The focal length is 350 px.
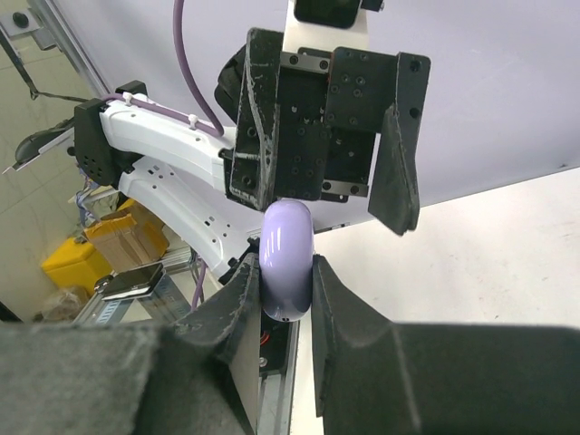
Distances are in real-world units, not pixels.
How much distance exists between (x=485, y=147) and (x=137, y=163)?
0.65m

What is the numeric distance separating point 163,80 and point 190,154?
40.3 cm

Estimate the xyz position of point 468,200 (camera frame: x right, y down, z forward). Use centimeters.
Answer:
(33.3, -3.6, 66.1)

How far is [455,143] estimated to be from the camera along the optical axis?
0.71 m

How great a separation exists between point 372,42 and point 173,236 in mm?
706

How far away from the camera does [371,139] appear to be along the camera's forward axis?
243 mm

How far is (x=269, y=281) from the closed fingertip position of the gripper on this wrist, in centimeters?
2.7

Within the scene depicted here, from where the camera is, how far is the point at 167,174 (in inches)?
19.42

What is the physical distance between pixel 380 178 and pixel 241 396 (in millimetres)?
164

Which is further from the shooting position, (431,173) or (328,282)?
(431,173)

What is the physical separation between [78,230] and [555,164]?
3.00m

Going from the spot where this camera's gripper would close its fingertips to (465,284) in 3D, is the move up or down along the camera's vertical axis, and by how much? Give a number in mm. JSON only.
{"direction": "down", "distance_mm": 74}

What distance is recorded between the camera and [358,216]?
812 mm

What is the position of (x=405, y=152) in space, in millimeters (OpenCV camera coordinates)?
(60, -35, 185)

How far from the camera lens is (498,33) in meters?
0.60

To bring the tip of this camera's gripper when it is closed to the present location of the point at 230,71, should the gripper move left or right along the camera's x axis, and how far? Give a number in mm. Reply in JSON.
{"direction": "left", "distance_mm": 49}

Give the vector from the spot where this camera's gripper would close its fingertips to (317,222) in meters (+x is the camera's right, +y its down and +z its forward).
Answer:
(0.063, -0.012, 0.680)

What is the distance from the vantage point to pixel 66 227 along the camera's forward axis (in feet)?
8.85

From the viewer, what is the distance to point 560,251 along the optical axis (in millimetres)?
490

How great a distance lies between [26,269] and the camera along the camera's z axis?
2372 mm

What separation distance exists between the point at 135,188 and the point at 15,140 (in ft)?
8.28

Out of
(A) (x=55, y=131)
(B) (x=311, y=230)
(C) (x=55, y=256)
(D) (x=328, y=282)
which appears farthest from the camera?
(C) (x=55, y=256)

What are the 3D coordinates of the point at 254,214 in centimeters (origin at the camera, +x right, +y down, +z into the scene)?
(-8.9, -1.4, 84.1)

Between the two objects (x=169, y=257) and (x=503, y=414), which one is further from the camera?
(x=169, y=257)

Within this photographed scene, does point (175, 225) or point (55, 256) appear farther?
point (55, 256)

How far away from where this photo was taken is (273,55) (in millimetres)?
208

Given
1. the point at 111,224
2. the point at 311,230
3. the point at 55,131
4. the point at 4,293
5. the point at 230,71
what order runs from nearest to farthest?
the point at 311,230
the point at 230,71
the point at 55,131
the point at 111,224
the point at 4,293
